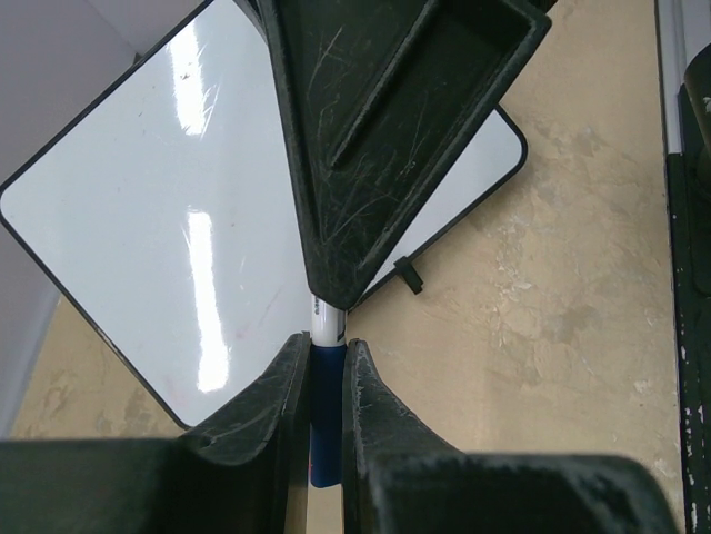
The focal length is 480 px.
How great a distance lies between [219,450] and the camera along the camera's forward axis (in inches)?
2.67

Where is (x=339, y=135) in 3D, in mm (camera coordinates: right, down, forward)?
(-4, -32, 115)

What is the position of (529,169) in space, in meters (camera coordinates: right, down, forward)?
(0.168, -0.094, 0.460)

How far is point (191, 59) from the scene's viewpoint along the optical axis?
42.9 centimetres

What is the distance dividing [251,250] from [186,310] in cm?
8.4

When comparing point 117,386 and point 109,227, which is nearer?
point 109,227

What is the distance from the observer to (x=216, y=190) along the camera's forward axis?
0.436m

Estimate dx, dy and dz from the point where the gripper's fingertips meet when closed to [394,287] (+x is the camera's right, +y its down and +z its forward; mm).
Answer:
(46, -5, 318)

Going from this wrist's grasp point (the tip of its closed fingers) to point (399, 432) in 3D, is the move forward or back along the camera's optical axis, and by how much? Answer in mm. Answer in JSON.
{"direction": "back", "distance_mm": 70}

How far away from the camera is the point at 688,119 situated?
41.4cm

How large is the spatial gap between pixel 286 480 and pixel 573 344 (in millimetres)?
376

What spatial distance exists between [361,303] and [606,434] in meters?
0.228

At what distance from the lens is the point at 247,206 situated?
1.432 feet

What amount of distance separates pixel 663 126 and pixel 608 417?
0.266 meters

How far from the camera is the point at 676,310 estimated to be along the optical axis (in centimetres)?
37.1

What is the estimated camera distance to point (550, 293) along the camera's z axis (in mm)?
412

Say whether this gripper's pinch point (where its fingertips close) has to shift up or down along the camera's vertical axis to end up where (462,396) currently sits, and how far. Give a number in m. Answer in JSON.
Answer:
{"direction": "down", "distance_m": 0.085}

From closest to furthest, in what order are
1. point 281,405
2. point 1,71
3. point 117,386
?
point 281,405, point 117,386, point 1,71

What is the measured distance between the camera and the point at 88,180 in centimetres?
43.7

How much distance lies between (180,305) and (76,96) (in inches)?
17.55

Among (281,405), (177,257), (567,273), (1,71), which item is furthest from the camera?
(1,71)

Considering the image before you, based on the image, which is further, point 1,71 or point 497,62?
point 1,71

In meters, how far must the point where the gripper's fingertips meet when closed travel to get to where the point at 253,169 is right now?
0.320

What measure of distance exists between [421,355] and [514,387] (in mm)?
84

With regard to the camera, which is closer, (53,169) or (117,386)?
(53,169)

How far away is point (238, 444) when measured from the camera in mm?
71

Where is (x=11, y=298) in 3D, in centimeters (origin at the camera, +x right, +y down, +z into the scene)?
(-44.4, 4.1, 61.0)
